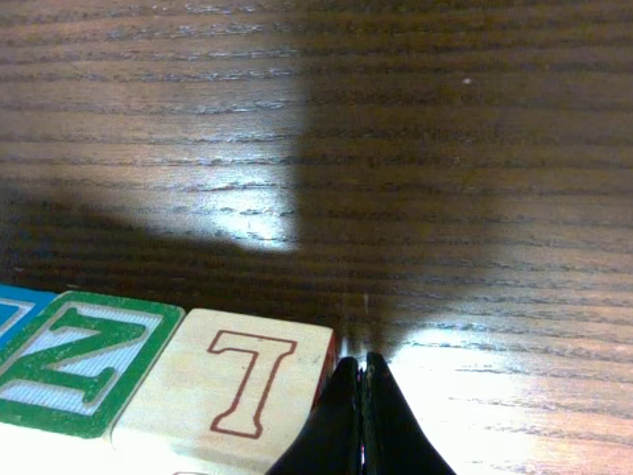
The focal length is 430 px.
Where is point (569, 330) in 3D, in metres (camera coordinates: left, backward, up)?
(-0.054, -0.086, -0.020)

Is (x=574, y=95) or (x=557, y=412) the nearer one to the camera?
(x=574, y=95)

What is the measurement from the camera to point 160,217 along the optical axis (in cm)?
9.4

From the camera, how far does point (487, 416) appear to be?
100 millimetres

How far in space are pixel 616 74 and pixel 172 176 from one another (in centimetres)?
8.3

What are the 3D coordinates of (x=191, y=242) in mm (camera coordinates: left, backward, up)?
(27, -95, -1)

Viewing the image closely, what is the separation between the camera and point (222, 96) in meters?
0.08

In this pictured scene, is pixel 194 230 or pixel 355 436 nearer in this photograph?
pixel 355 436

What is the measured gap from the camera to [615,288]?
8.1 centimetres

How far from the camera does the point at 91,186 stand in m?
0.09

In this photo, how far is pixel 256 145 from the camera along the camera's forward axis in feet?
0.27

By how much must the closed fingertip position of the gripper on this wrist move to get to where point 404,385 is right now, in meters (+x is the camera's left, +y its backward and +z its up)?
(-0.013, -0.006, -0.001)

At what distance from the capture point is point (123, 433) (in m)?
0.07

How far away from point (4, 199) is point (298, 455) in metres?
0.09

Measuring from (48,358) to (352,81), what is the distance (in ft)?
0.25

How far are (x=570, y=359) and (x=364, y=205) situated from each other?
5.7 centimetres

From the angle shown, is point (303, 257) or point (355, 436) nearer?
point (355, 436)

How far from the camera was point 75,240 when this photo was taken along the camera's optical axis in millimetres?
101

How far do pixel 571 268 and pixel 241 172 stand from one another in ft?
0.22

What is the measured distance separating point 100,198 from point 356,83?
59 millimetres

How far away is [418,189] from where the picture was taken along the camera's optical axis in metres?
0.08

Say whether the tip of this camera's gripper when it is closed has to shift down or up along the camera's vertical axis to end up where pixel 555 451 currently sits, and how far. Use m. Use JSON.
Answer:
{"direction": "down", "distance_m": 0.018}

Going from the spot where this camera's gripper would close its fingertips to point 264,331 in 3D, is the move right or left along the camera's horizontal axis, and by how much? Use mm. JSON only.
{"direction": "left", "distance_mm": 18}

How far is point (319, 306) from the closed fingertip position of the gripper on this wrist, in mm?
20

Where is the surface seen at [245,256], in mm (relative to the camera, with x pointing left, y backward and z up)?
(15, -94, -4)
